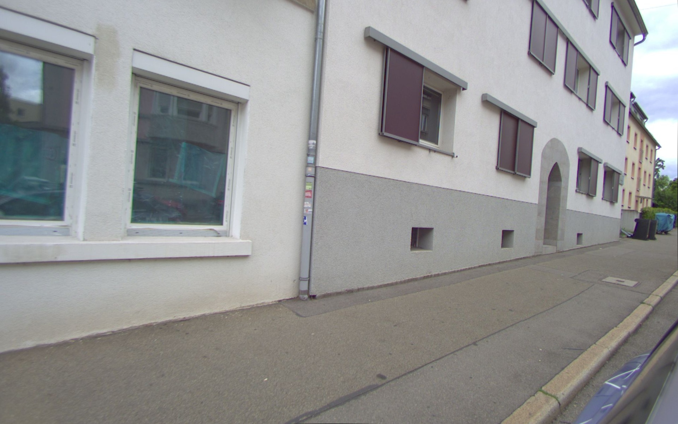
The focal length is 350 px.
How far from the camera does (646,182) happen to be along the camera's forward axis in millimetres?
34227

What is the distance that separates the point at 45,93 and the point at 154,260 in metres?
1.66

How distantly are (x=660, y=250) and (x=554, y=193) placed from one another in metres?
5.72

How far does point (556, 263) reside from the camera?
832cm

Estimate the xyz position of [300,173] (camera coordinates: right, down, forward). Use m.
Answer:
(-0.44, -0.43, 4.55)

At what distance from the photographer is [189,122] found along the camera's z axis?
12.5ft

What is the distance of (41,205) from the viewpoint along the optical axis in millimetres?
3030

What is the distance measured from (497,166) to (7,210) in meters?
7.95

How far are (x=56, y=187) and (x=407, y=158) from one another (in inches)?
178

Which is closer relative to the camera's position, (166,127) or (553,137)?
(166,127)

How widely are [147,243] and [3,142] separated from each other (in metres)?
1.35

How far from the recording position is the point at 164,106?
12.0 ft

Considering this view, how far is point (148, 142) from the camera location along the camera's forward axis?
3.58 metres

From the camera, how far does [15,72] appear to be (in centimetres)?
287

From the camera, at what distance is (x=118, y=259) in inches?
128

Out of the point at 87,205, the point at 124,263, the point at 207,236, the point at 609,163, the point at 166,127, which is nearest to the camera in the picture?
the point at 87,205

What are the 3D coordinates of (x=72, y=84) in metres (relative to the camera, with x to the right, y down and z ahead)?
(-2.34, -1.06, 3.14)

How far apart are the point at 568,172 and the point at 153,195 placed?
11.4 meters

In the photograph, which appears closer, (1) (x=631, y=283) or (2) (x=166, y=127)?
(2) (x=166, y=127)

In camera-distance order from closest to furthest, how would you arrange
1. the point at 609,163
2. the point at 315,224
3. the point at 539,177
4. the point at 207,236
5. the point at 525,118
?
the point at 207,236 → the point at 315,224 → the point at 525,118 → the point at 539,177 → the point at 609,163

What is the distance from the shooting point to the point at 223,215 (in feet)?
13.5

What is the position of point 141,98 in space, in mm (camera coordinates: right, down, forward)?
(-1926, -1047, 3497)

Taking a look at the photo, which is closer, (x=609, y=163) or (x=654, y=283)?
(x=654, y=283)
